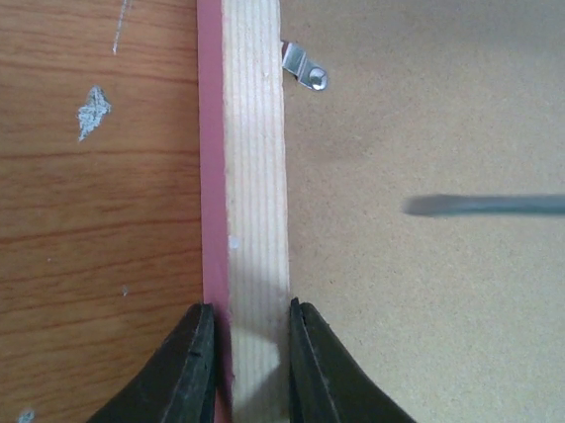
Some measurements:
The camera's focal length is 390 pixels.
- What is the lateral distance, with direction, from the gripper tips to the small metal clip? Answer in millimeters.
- Right 17 mm
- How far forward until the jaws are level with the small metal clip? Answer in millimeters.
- Approximately 47 mm
